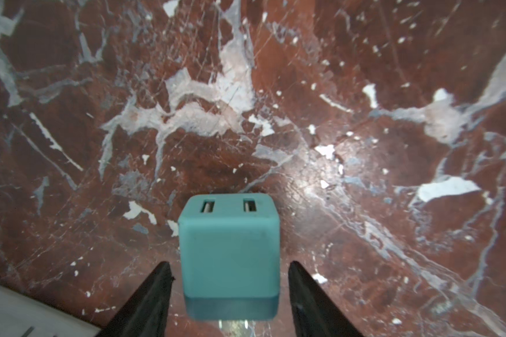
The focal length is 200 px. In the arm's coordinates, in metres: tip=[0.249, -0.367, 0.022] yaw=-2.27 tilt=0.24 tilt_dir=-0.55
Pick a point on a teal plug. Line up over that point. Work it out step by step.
Teal plug: pixel (228, 225)
Spot straight below the gripper: (228, 275)
Error right in the image ≈ 0.000 m
Error up in the image ≈ 0.033 m
Image right, in the arm's axes = (cos(yaw), sin(yaw)) = (cos(-2.27), sin(-2.27)) = (-0.644, -0.765)
Image up, in the arm's axes = (-sin(yaw), cos(yaw)) = (0.765, -0.644)
Move = error right × image right + error up × image up = 0.000 × (-0.644, -0.765) + 0.033 × (0.765, -0.644) = (0.025, -0.021) m
Target = tip + move = (0.249, -0.367) + (0.025, -0.021) = (0.274, -0.388) m
Length of the move = √(0.025² + (-0.021)²) = 0.033 m
Already lined up (within 0.02 m)? 0.033 ≥ 0.02, so no
